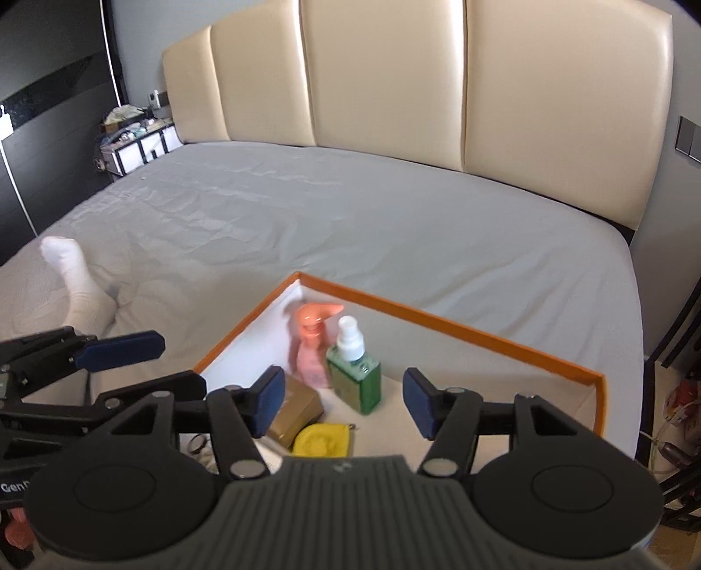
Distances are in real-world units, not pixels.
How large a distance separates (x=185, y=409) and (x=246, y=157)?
3.411ft

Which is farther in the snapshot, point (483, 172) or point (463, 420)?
point (483, 172)

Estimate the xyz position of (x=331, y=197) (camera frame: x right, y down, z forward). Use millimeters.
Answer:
(-28, -202, 654)

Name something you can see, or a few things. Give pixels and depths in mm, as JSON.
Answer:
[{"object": "tray", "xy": [479, 335], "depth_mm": 231}, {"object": "bed", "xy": [351, 219], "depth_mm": 578}, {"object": "green bottle", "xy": [357, 379], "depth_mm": 269}]

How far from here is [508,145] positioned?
0.574m

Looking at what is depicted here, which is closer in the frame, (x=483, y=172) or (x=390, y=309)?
(x=390, y=309)

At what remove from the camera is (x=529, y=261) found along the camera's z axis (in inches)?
17.55

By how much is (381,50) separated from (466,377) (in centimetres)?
71.4

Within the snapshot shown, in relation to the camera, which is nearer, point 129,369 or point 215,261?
point 129,369

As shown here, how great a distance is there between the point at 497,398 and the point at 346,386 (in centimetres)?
13.7

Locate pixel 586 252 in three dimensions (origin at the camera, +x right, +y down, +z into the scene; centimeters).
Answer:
(40.9, -7.6, 44.9)

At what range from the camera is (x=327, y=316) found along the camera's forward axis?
285 millimetres

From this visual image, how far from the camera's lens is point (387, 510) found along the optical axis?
0.046m

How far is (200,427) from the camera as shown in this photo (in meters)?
0.081

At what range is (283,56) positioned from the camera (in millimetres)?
763

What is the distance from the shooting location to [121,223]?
76.6cm

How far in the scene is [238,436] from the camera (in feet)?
0.225

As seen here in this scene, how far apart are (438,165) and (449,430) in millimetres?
760
